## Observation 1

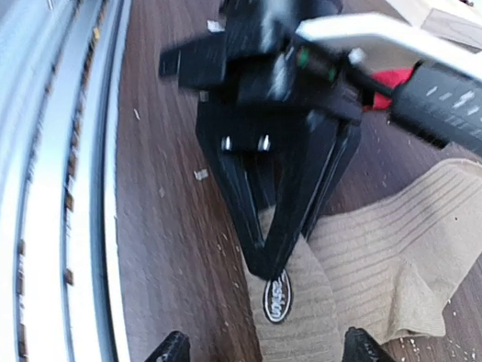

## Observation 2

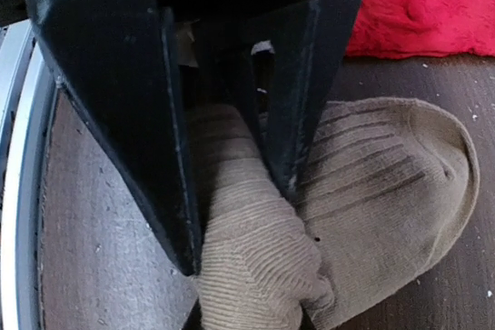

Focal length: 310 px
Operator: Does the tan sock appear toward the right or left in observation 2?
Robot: right
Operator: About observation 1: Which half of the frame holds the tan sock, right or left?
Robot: right
